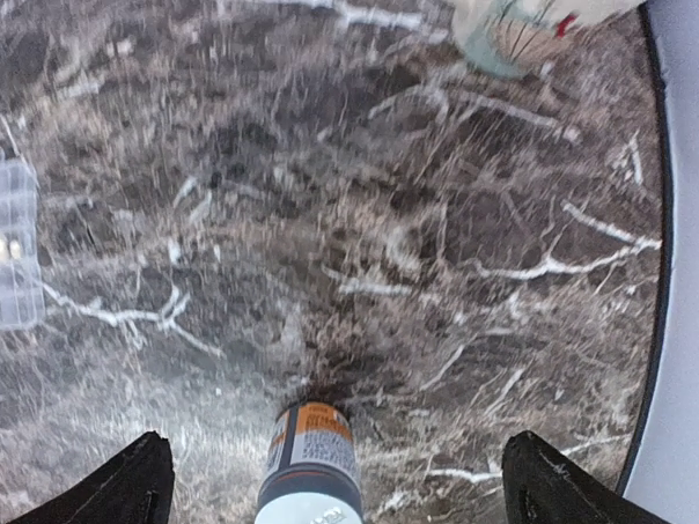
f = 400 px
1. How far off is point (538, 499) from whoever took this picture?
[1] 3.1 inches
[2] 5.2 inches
1
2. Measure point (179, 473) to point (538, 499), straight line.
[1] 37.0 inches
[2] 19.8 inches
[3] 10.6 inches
3
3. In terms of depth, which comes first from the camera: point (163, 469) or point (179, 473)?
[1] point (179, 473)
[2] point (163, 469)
2
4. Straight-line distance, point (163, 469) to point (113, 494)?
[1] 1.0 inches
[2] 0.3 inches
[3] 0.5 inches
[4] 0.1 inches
1
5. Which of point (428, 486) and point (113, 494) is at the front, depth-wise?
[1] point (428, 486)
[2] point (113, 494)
2
